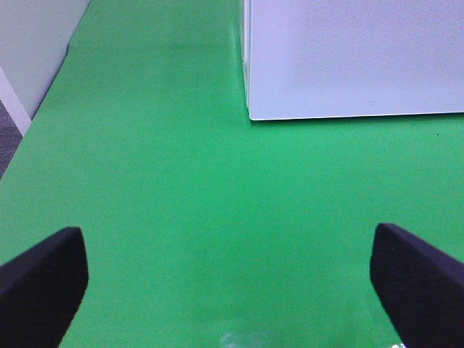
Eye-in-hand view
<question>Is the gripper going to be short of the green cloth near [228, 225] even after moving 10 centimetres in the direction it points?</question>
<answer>Yes.</answer>
